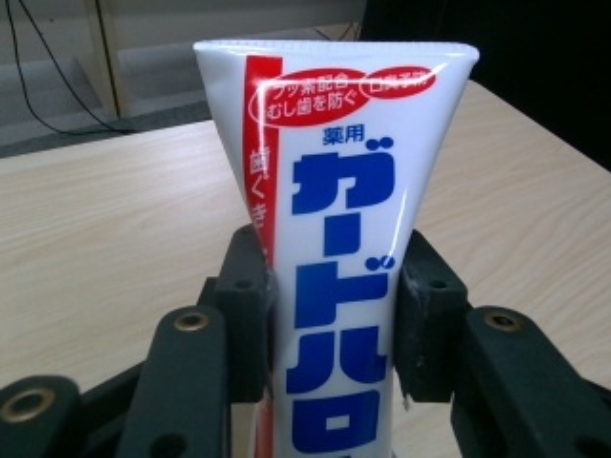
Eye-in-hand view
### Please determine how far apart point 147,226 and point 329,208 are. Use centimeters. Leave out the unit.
25

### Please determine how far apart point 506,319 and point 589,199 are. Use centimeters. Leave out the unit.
41

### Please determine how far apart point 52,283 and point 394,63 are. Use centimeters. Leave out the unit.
26

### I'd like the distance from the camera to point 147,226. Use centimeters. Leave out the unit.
30

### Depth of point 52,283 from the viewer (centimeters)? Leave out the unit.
25

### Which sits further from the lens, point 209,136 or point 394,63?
point 209,136

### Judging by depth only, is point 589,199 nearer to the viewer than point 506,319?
no

